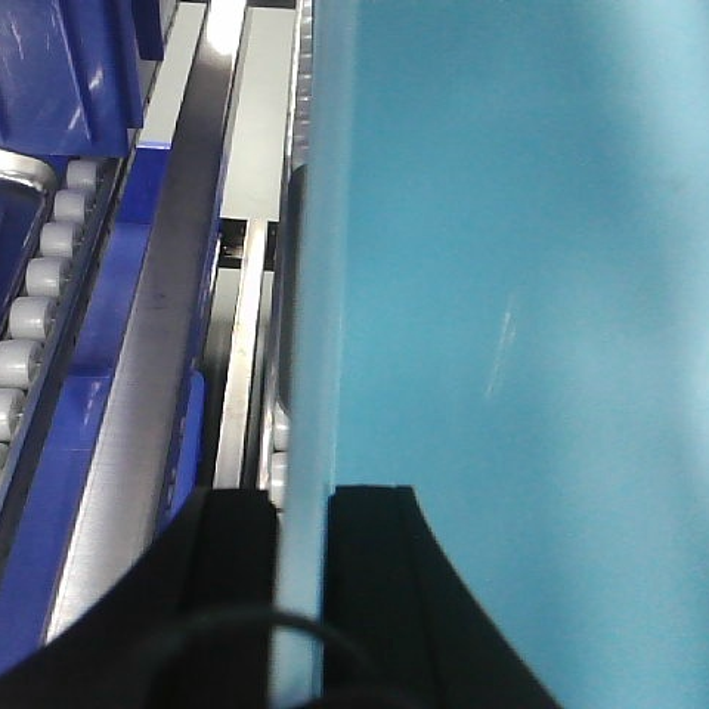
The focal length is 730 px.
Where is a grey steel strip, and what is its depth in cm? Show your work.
Position in the image: (138, 442)
Endpoints: (131, 315), (204, 333)
Size in the image = sqrt((204 - 131)**2 + (333 - 315)**2) = 75 px
Real size ~ 4.2 cm
Depth = focal length * real size / size in the image = 730 * 4.2 / 75 = 40.9 cm
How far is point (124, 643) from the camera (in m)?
0.07
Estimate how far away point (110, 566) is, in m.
0.33
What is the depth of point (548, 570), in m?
0.19
